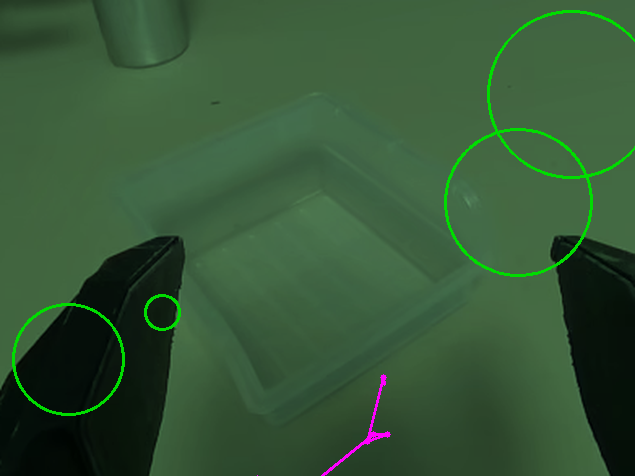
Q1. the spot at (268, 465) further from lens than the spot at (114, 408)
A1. yep

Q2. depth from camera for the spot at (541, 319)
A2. 223 mm

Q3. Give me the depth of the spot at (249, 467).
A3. 192 mm

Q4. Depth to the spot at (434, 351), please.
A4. 216 mm

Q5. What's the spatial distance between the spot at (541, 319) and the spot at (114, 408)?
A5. 173 mm

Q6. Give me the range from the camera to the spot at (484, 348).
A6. 215 mm

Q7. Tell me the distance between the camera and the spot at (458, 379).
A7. 208 mm

